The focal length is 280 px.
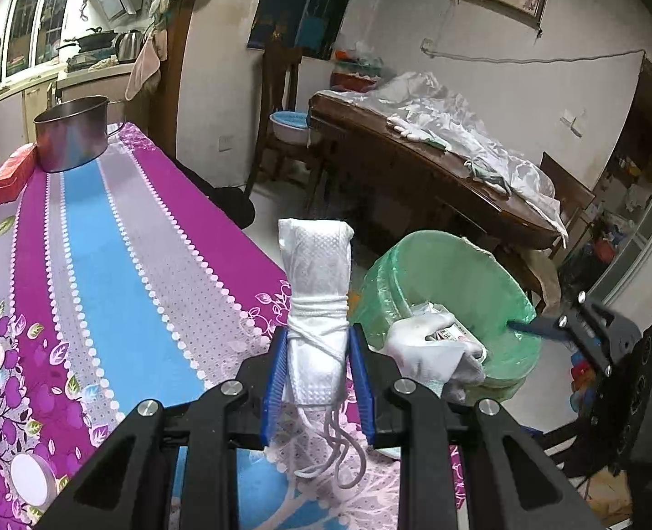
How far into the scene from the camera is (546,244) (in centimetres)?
67.6

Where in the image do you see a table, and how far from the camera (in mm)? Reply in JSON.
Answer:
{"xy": [89, 249], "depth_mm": 194}

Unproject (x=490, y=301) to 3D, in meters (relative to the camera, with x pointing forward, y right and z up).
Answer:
(0.392, 0.265, -0.059)

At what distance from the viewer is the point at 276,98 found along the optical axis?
54.15 inches

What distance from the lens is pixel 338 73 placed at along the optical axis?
159.8 cm

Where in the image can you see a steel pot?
(73, 133)

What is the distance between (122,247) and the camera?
8.32 inches

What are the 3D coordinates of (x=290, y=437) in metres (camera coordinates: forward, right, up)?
(0.149, -0.021, -0.108)

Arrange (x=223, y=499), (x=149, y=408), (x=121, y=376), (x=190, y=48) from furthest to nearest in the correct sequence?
(x=190, y=48) → (x=121, y=376) → (x=149, y=408) → (x=223, y=499)

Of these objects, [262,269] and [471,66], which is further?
[471,66]

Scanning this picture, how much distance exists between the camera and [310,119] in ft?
2.54

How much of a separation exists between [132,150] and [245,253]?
307 millimetres

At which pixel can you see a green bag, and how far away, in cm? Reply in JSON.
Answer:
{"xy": [446, 300], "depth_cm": 44.0}

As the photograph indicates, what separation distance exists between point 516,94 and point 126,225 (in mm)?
1907

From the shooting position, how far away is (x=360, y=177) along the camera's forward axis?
2.913 feet

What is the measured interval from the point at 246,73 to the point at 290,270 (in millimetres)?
1540

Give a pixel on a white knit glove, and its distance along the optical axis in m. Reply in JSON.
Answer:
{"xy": [426, 350], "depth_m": 0.161}

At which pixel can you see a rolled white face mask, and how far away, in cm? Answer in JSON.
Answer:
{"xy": [317, 295], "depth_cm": 11.7}

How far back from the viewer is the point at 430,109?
3.324ft

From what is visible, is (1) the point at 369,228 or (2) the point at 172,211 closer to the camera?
(2) the point at 172,211

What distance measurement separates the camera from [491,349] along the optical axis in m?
0.36

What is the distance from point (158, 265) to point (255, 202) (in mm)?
1491

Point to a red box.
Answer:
(12, 179)
